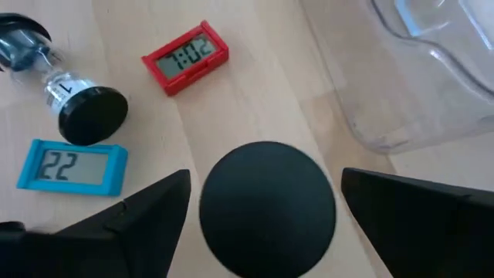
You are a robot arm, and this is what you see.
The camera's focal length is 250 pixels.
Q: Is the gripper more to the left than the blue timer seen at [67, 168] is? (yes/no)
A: No
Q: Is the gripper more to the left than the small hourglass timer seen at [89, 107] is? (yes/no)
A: No
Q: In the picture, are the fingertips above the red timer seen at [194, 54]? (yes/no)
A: No
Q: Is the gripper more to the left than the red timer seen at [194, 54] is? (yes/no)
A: No
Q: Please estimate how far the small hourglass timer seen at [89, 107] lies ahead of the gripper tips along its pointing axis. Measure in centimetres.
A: 6.2
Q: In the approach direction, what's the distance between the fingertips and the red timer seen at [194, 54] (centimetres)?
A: 11.7
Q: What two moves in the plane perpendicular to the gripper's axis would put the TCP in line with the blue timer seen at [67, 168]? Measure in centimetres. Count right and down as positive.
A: -13.5, 2.5
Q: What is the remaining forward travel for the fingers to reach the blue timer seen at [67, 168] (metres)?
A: 0.059
